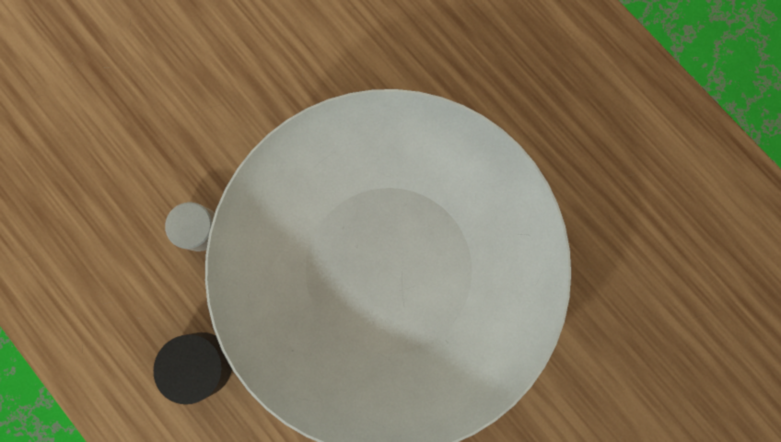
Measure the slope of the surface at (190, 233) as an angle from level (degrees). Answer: 0
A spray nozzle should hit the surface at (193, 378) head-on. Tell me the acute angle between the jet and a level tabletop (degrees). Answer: 90
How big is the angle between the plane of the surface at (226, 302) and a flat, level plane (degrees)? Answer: 66
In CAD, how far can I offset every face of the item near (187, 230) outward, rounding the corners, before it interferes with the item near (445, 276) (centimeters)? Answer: 2.3
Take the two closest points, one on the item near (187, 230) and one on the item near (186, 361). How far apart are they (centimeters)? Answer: 5.9
